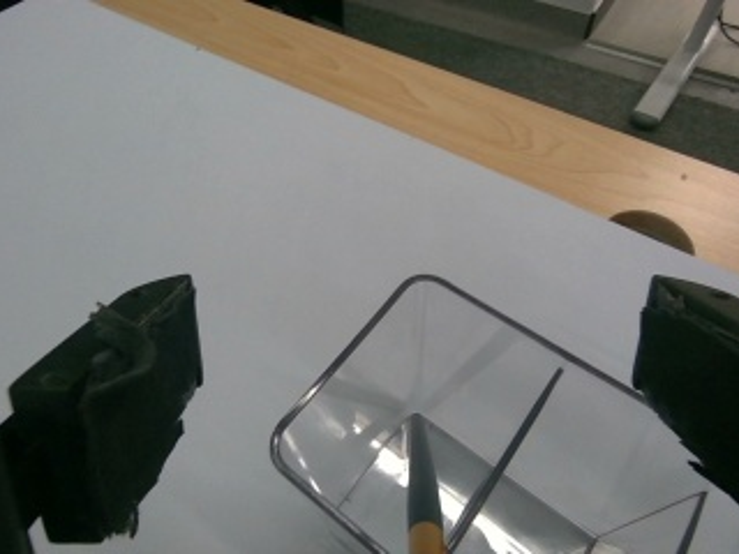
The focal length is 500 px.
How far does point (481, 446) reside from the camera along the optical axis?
19.7 centimetres

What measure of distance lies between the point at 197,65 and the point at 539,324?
1.018 feet

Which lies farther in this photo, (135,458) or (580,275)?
(580,275)

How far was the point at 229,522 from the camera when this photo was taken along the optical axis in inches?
7.70

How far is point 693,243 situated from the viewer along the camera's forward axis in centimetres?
28.2

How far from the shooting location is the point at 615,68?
137.4cm

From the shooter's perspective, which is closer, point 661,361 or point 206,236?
point 661,361

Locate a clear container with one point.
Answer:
[481,425]

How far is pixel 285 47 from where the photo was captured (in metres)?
0.423

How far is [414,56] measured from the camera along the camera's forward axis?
4.760ft

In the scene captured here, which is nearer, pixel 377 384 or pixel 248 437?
pixel 377 384

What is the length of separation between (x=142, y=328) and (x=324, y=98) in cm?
33.9

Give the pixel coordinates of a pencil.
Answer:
[423, 490]

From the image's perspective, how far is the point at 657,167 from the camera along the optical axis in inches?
12.57

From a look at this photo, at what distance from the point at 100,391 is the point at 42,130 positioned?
35.7 centimetres

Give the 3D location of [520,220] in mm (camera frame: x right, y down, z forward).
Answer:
(83, -31, 274)

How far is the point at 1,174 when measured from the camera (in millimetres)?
318

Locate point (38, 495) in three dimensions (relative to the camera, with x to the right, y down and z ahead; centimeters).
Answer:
(-4.1, 2.7, 6.1)
